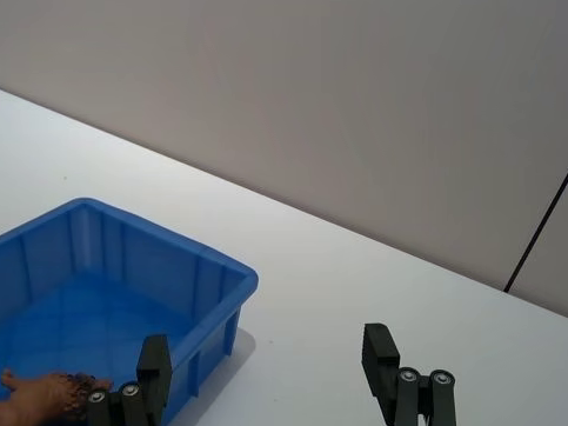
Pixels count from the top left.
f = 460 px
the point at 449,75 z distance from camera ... 0.466m
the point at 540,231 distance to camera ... 0.487m
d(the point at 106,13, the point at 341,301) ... 0.493m
